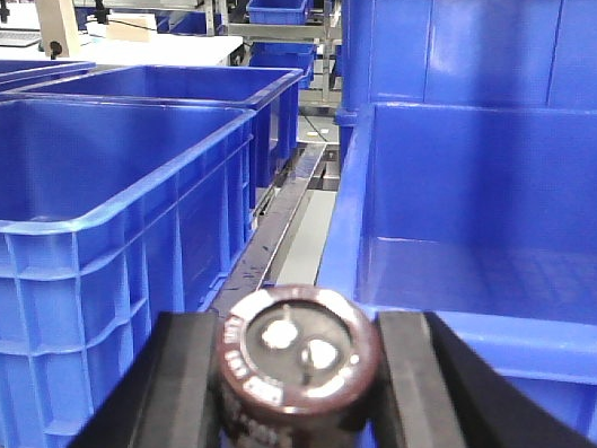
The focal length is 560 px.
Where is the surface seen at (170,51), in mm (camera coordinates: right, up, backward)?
(-418, 567, -1813)

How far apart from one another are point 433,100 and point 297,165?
363 mm

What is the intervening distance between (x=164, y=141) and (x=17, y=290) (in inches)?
16.08

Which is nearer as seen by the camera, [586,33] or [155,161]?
[586,33]

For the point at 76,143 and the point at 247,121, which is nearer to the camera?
the point at 247,121

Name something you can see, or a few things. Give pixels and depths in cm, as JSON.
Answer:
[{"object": "capacitor", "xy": [298, 354], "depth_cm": 9.6}, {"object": "open bin", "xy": [499, 275], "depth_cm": 60.9}, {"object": "tall crate", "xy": [488, 40], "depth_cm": 61.3}]

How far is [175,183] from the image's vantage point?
1.383 ft

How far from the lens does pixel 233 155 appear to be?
57.6 centimetres

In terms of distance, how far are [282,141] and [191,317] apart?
0.891 metres

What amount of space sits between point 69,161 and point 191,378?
0.696m

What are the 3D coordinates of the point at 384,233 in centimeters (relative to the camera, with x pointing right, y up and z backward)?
(10.5, -1.1, -68.5)

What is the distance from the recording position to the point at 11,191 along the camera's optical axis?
69.2 centimetres

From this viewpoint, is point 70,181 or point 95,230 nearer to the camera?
point 95,230

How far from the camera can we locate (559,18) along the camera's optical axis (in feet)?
1.940

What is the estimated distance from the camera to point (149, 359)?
0.309 ft

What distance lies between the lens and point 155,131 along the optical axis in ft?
2.258

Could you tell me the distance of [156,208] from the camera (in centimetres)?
39.3

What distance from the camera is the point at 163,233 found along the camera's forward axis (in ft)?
1.357
